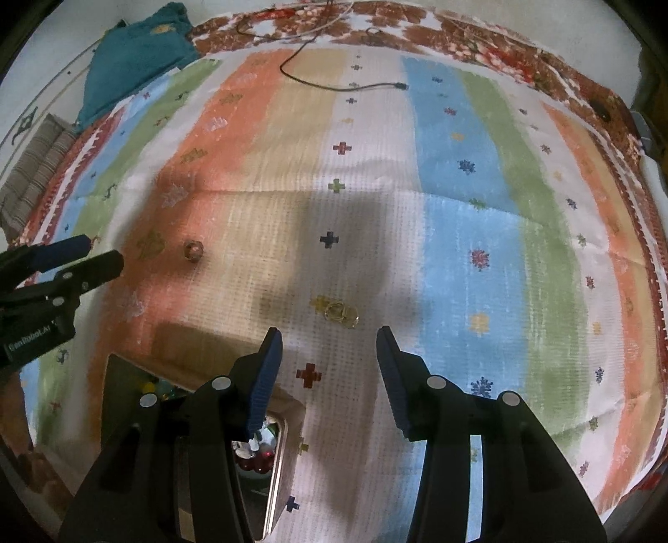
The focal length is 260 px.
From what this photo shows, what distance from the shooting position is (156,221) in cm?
23.6

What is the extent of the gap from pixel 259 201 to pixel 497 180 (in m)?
0.267

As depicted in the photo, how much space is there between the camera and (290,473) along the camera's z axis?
14.8 centimetres

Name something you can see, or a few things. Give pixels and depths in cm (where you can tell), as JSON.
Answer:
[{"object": "metal tray", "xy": [278, 468], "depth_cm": 10.7}, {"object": "gold rings", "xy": [340, 313]}]

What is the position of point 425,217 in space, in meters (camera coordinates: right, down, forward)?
(0.085, -0.051, 0.221)

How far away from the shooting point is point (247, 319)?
200 mm

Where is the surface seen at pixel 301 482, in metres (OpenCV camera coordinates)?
(-0.025, 0.161, 0.148)

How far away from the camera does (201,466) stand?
4.3 centimetres

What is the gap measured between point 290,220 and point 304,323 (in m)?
0.095

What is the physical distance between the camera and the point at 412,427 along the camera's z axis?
66 mm

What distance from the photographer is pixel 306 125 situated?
0.914 feet

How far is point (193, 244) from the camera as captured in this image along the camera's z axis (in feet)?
0.741

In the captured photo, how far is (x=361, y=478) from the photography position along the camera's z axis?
147mm

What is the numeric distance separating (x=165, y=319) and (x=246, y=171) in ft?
0.577

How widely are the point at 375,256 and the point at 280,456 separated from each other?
0.165 m

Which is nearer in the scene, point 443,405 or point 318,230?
point 443,405

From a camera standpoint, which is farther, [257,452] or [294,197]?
[294,197]

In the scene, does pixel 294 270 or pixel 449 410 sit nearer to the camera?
pixel 449 410
